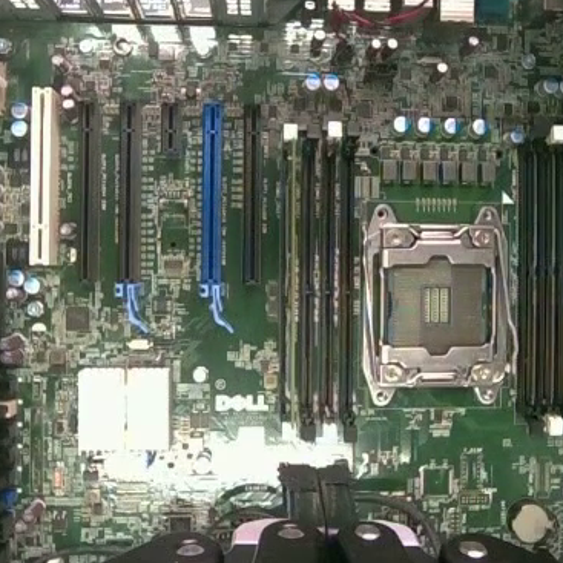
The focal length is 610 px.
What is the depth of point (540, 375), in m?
0.32
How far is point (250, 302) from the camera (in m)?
0.31
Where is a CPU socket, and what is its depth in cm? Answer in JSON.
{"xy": [439, 329], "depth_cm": 31.5}
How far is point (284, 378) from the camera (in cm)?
31.1
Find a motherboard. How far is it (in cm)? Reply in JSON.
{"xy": [293, 244], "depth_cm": 31.2}
